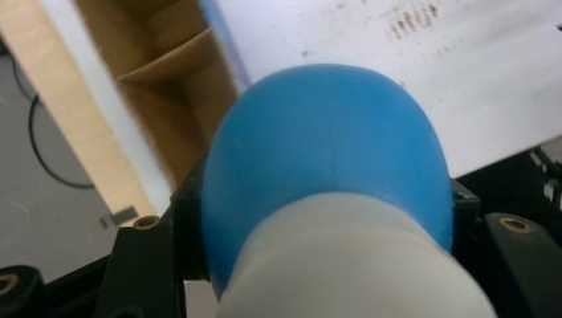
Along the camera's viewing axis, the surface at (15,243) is 121.8 cm out.
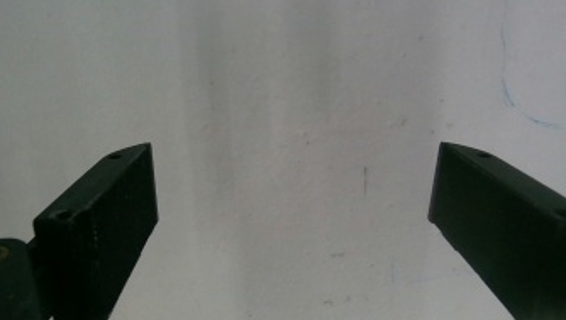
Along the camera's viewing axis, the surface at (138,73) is 14.6 cm out.
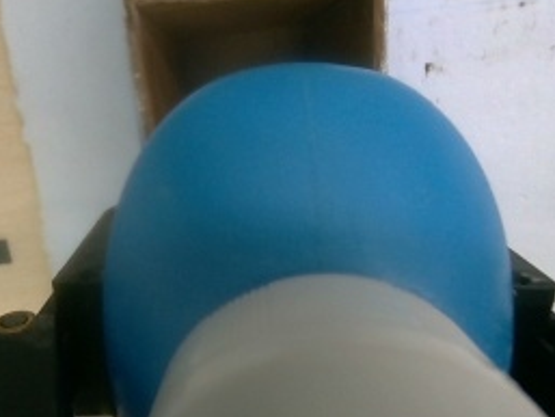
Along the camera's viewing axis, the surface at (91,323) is 8.9 cm out.
